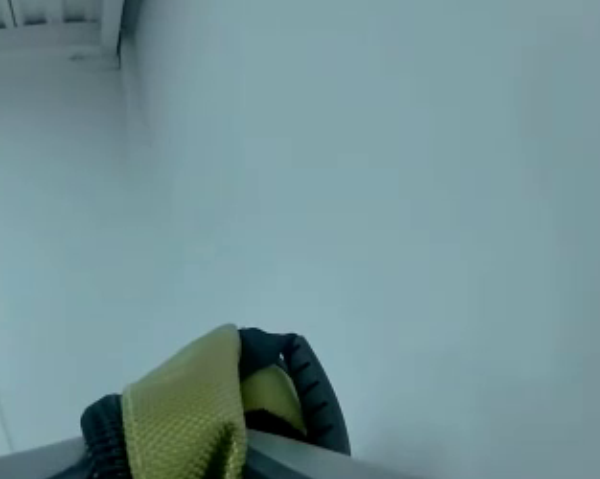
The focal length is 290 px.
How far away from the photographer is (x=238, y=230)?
63.9cm

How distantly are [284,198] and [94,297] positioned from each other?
1154mm

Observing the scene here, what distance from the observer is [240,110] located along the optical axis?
592mm

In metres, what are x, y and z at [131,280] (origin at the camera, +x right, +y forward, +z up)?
(-0.808, 1.231, -0.189)

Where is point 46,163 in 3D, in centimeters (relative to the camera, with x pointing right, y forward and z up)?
(-117.3, 104.1, 43.3)

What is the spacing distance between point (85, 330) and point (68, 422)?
0.51 m

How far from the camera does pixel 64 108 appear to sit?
3.675 ft

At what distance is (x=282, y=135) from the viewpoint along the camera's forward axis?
50.1 cm

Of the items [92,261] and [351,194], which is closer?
[351,194]

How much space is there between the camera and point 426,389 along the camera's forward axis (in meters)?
0.33

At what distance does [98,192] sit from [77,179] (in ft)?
0.42

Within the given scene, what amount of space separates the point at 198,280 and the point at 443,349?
0.69 m

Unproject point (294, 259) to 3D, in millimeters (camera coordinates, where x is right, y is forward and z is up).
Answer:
(-9, 502, -34)

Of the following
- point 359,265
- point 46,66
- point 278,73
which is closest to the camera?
point 359,265

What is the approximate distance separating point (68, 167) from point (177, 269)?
842mm

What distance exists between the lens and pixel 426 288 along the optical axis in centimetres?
33.3

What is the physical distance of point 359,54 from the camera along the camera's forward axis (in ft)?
1.21

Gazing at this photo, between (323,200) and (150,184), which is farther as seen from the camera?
(150,184)

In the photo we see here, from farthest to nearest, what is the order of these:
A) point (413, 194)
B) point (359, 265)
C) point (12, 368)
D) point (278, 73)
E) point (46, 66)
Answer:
1. point (46, 66)
2. point (12, 368)
3. point (278, 73)
4. point (359, 265)
5. point (413, 194)

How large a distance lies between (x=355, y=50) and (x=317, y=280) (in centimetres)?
32.4

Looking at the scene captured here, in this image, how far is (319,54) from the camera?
41.8 cm

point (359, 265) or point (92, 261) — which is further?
point (92, 261)

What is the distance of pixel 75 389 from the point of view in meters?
0.98
